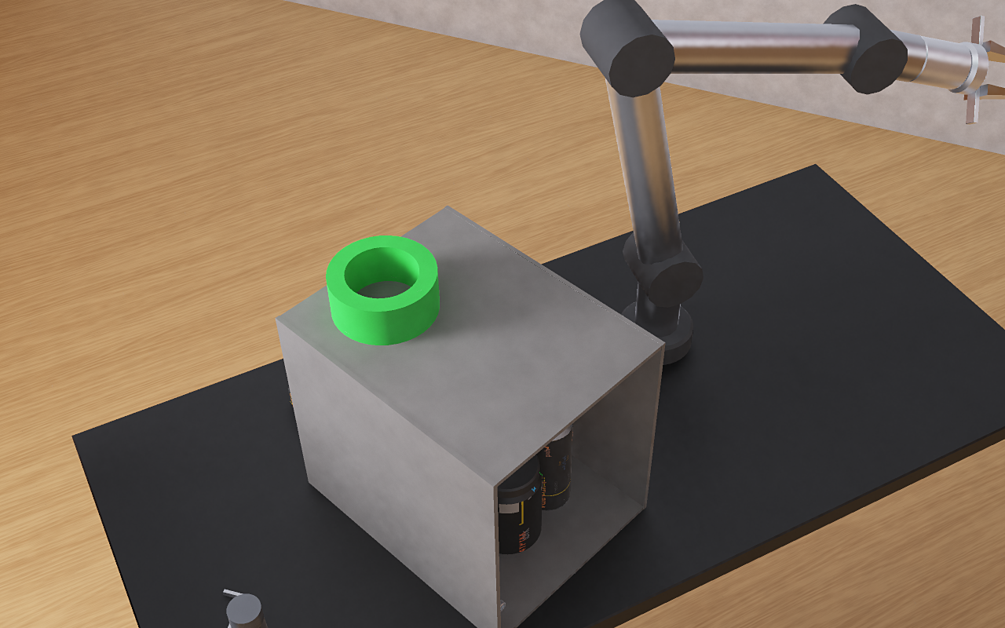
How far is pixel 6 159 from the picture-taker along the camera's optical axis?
3.405 metres

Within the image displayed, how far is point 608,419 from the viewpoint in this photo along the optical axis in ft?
4.512

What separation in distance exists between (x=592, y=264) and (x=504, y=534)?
50.5 cm

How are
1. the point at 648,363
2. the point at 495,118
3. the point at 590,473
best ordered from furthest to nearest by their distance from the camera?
the point at 495,118, the point at 590,473, the point at 648,363

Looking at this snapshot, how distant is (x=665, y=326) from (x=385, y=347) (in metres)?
0.460

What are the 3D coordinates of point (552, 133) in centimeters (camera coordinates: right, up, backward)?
(14.0, 50.6, -345.6)

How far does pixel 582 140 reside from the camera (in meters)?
3.431

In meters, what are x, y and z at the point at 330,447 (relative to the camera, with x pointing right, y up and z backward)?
(-0.189, -0.146, -1.348)

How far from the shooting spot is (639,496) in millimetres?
1416

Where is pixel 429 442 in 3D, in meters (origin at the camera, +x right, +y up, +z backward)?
(-0.068, -0.120, -1.155)

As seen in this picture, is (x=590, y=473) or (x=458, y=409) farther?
(x=590, y=473)

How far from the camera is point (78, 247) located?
3142 mm

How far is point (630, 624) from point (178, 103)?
2.093 meters

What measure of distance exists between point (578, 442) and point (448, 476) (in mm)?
317

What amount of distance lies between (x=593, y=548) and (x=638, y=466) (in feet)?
0.343

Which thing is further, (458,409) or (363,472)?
(363,472)

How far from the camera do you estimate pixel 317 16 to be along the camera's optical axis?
390.8 cm

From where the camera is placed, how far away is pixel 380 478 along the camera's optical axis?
50.85 inches

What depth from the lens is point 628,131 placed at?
132.7 cm

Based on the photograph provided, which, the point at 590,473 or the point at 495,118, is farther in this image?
the point at 495,118

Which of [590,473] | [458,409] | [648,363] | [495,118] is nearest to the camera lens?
[458,409]

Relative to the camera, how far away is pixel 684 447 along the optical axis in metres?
1.490

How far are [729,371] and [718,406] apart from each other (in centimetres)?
6.2
